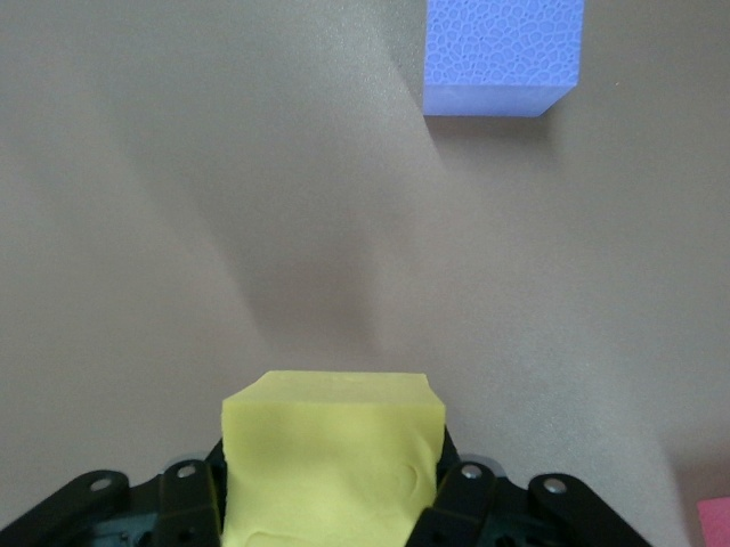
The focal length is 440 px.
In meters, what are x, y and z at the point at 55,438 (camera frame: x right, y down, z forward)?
(-0.215, 0.110, 0.301)

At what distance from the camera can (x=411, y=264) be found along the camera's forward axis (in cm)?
25.3

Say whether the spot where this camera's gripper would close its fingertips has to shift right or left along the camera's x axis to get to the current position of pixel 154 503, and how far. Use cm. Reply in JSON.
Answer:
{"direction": "left", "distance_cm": 4.2}

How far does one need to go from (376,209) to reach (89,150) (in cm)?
17.6

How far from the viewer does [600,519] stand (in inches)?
3.73

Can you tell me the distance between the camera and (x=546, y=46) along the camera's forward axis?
6.77 inches

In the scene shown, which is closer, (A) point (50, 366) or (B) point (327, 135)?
(B) point (327, 135)

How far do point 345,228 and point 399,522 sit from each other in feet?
0.541

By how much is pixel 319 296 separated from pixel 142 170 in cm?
13.0

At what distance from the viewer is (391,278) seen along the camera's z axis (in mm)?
256

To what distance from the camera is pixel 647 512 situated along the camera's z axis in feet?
0.865

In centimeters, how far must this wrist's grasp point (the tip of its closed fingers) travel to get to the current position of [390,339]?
10.4

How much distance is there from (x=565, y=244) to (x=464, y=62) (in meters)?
0.117

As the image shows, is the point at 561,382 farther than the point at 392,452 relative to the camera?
Yes

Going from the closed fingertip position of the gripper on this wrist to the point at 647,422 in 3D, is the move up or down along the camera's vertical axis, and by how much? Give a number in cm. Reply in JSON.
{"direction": "down", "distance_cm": 2.1}

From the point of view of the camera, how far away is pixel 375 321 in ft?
0.857

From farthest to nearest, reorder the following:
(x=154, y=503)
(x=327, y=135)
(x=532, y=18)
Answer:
(x=327, y=135) → (x=532, y=18) → (x=154, y=503)

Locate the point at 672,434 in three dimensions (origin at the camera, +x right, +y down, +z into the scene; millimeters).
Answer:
(176, 91, 254)

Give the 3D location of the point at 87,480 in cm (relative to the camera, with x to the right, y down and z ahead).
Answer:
(-6.8, 4.9, 10.6)

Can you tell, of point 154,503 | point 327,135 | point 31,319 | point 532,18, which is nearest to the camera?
point 154,503

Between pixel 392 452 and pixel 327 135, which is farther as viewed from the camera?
pixel 327 135

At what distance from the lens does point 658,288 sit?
0.240m

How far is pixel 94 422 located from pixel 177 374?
73 mm

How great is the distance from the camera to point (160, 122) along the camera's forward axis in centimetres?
25.4

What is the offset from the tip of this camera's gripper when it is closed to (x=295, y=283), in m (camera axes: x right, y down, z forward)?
(-0.033, -0.059, 0.098)

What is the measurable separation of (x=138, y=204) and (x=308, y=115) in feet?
0.381

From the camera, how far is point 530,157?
236 mm
